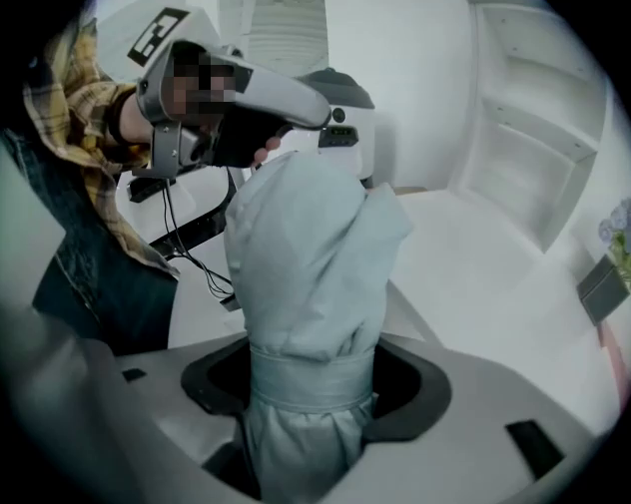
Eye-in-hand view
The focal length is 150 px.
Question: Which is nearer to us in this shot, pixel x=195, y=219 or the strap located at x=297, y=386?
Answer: Between pixel x=195, y=219 and the strap located at x=297, y=386, the one that comes first in depth is the strap located at x=297, y=386.

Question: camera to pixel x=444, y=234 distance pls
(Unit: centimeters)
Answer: From the viewpoint of this photo, pixel x=444, y=234 is 17.4 cm away.

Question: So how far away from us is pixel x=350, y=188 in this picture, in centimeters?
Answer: From where the picture was taken, pixel x=350, y=188 is about 6.7 cm away.

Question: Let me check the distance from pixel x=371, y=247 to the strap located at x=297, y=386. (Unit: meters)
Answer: In the real scene, pixel x=371, y=247 and the strap located at x=297, y=386 are separated by 0.069 m, point to point.

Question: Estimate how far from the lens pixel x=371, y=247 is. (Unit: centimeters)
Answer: The estimated depth of pixel x=371, y=247 from the camera is 6.0 cm.

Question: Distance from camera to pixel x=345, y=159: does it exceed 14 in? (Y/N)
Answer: Y

